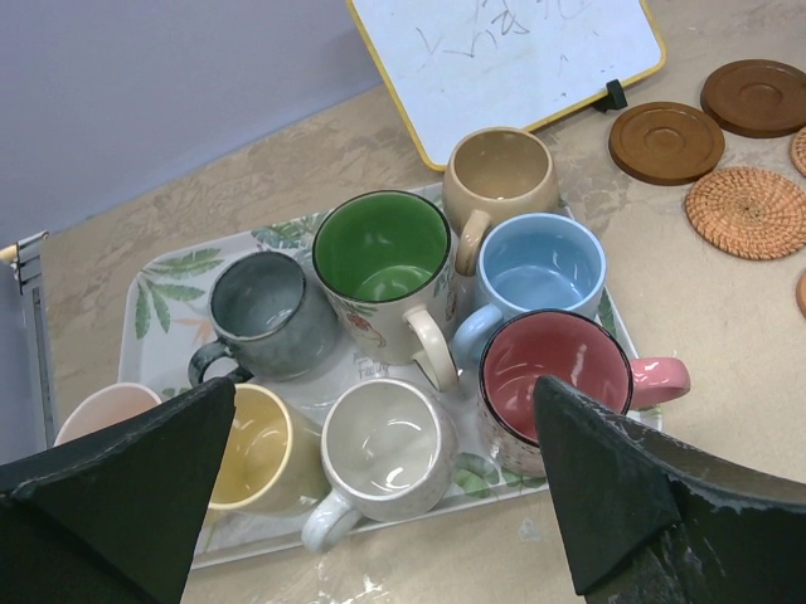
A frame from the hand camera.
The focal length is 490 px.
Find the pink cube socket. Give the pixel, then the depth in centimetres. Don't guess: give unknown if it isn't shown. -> unknown
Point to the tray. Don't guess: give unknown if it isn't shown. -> column 164, row 272
